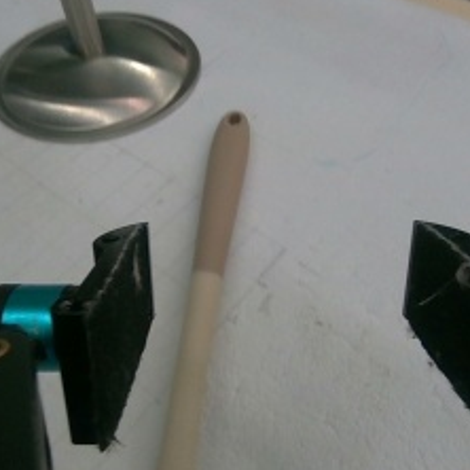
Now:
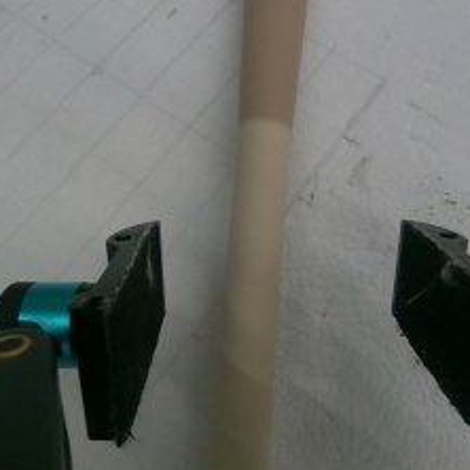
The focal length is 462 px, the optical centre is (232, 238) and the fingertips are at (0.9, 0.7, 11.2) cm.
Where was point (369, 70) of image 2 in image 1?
[276, 242]
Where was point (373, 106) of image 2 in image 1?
[277, 263]
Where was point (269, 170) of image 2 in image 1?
[209, 301]
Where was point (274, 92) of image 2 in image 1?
[214, 253]
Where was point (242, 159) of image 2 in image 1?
[192, 294]
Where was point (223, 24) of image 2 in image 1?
[189, 211]
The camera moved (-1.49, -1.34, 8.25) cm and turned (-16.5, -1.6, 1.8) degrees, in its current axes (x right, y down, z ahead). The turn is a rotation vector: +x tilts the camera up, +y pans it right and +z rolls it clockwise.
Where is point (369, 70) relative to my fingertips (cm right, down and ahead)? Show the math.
Same point in image 1: (276, 242)
Lens distortion: small
Without the rotation = (276, 242) rotated by (16.5, 1.6, -1.8) degrees = (289, 104)
Disparity in x = 289 - 369 = -80 px
Pixels from centre = 289 - 232 = 57 px
Depth = (focal length * move right - pixels from centre * move ahead) / disparity = (462 * (-1.49) - 57 * 8.25) / (-80) = (-688.38 - 470.25) / (-80) = -1158.63 / (-80) = 14.5 cm
Right of the camera = (x - centre x) * depth / focal length = (369 - 232) * 14.5 / 462 = 4.3 cm
Down from the camera = (y - centre y) * depth / focal length = (70 - 238) * 14.5 / 462 = -5.3 cm
From the fingertips = (right, down, depth) - fingertips = (4.3, -5.3, 14.5) - (0.9, 0.7, 11.2) = (3.4, -6.0, 3.3) cm
Between the fingers? no
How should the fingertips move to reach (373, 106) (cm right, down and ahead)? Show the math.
Same point in image 1: (277, 263)
Lens distortion: small
Without the rotation = (277, 263) rotated by (16.5, 1.6, -1.8) degrees = (290, 126)
Disparity in x = 290 - 373 = -83 px
Pixels from centre = 290 - 232 = 58 px
Depth = (focal length * move right - pixels from centre * move ahead) / disparity = (462 * (-1.49) - 58 * 8.25) / (-83) = (-688.38 - 478.5) / (-83) = -1166.88 / (-83) = 14.1 cm
Right of the camera = (x - centre x) * depth / focal length = (373 - 232) * 14.1 / 462 = 4.3 cm
Down from the camera = (y - centre y) * depth / focal length = (106 - 238) * 14.1 / 462 = -4.0 cm
From the fingertips = (right, down, depth) - fingertips = (4.3, -4.0, 14.1) - (0.9, 0.7, 11.2) = (3.4, -4.7, 2.9) cm
Between the fingers? no
